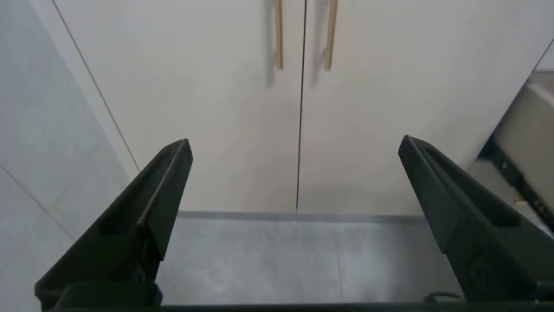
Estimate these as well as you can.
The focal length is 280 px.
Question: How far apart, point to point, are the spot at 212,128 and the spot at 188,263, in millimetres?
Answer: 407

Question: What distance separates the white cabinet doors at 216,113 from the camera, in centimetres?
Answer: 54.3

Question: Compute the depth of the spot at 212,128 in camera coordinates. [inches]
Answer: 22.4

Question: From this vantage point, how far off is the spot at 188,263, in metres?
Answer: 0.762

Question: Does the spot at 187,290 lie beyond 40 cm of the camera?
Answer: yes

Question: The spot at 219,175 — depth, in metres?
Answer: 0.664

